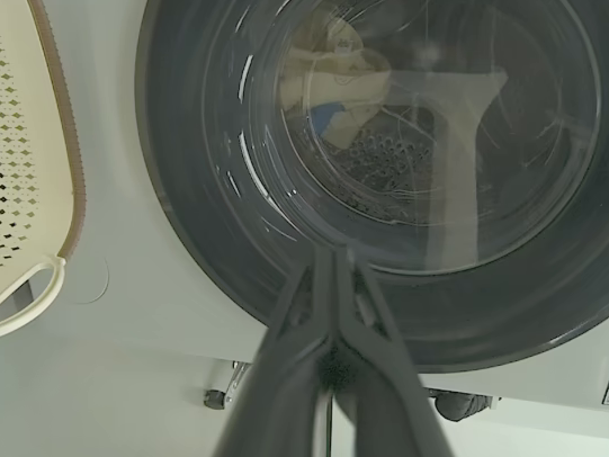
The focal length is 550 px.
Q1. Based on this photo, what's the distance between pixel (449,115) and pixel (415,217)? (in metres) No need to be exact. Digits only.
A1. 0.10

Q2. I'm wondering how far pixel (399,84) is from pixel (450,44). (in metres) No need to be exact. Digits only.
A2. 0.07

Q3. Say which is more distant from the camera: pixel (511,19) or pixel (415,217).
A3. pixel (415,217)

Q4. Pixel (399,84): less than 0.95 m from camera? (yes/no)
A4. Yes.

Q5. How far into the scene is pixel (449,115), counting from the camera? (in metres) No need to be exact. Digits only.
A5. 0.49

